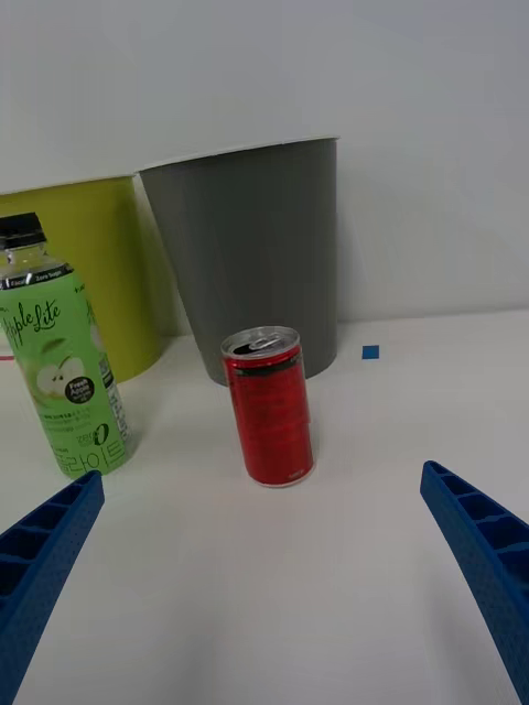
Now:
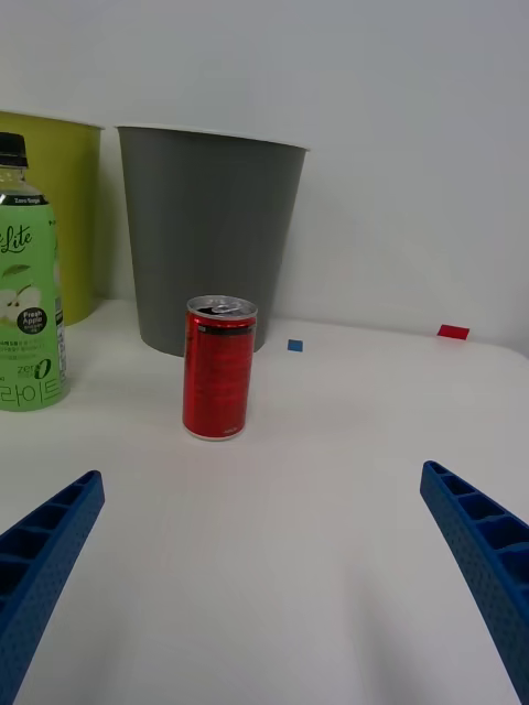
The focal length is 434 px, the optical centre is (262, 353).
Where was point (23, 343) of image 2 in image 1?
[76, 413]
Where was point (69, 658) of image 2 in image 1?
out of view
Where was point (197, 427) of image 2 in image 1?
[260, 476]
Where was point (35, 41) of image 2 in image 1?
[63, 112]
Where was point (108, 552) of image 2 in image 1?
[166, 644]
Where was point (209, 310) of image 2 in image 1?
[246, 347]
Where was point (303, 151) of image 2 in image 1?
[332, 141]
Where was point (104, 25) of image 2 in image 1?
[117, 76]
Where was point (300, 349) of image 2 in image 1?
[376, 356]
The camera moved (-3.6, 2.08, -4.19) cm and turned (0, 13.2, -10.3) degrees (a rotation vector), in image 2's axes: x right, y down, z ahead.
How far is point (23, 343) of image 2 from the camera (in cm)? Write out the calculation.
Same point in image 1: (76, 413)
Lens distortion: small
With the camera's turn undone = (76, 413) rotated by (0, -13.2, 10.3) degrees = (-67, 373)
Disparity in x = -67 - 23 = -90 px
Pixels from centre = -67 - 262 = -329 px
Depth = (focal length * move right - pixels from centre * move ahead) / disparity = (434 * (-3.6) - (-329) * (-4.19)) / (-90) = (-1562.4 - 1378.51) / (-90) = -2940.91 / (-90) = 32.7 cm
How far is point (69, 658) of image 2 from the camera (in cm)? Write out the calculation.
Same point in image 1: out of view, so can't triangulate
Depth by eye ≈ 18.6 cm
